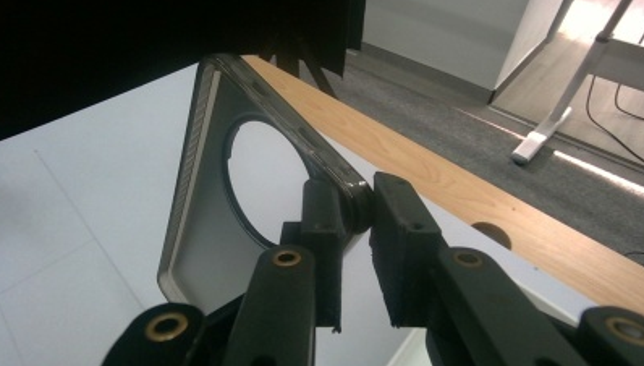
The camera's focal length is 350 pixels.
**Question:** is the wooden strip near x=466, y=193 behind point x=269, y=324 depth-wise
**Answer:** yes

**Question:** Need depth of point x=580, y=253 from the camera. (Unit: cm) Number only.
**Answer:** 39.2

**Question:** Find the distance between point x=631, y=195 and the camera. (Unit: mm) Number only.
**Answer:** 1302

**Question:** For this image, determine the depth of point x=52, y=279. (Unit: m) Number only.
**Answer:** 0.340

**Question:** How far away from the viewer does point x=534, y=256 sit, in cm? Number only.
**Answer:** 38.8

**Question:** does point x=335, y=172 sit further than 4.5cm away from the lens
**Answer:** yes

